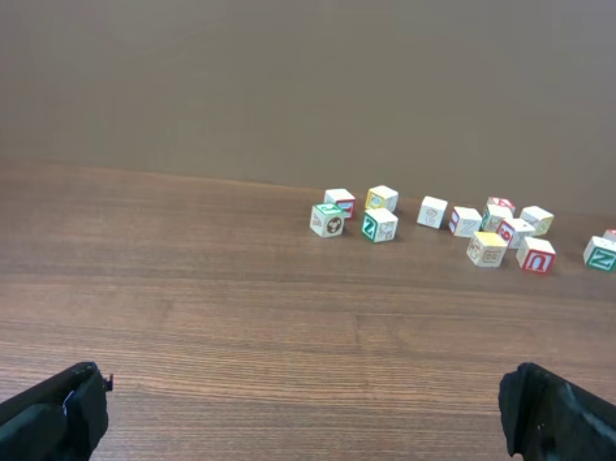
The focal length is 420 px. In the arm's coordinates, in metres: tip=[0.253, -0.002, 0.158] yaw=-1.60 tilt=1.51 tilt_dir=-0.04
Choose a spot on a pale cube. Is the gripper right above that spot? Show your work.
Pale cube: at (486, 248)
Where the gripper would land: below the picture
Gap right in the picture ≈ 0.219 m
Gap up in the picture ≈ 0.345 m
Picture right, in the arm's axes = (cos(yaw), sin(yaw)) = (cos(-1.60), sin(-1.60)) = (-0.029, -1.000)
Picture up, in the arm's axes = (-sin(yaw), cos(yaw)) = (1.000, -0.029)
Move = gap right * picture right + gap up * picture up = 0.219 * (-0.029, -1.000) + 0.345 * (1.000, -0.029) = (0.339, -0.229) m
Goal = tip + move = (0.253, -0.002) + (0.339, -0.229) = (0.592, -0.231) m
Distance to move = sqrt(0.339^2 + (-0.229)^2) = 0.409 m
Lined up (within 0.02 m)? 0.409 >= 0.02, so no
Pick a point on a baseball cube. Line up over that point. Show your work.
Baseball cube: at (327, 214)
Where the gripper would land: below the picture
Gap right in the picture ≈ 0.037 m
Gap up in the picture ≈ 0.375 m
Picture right, in the arm's axes = (cos(yaw), sin(yaw)) = (cos(-1.60), sin(-1.60)) = (-0.029, -1.000)
Picture up, in the arm's axes = (-sin(yaw), cos(yaw)) = (1.000, -0.029)
Move = gap right * picture right + gap up * picture up = 0.037 * (-0.029, -1.000) + 0.375 * (1.000, -0.029) = (0.374, -0.048) m
Goal = tip + move = (0.253, -0.002) + (0.374, -0.048) = (0.627, -0.050) m
Distance to move = sqrt(0.374^2 + (-0.048)^2) = 0.377 m
Lined up already (within 0.02 m)? 0.377 >= 0.02, so no
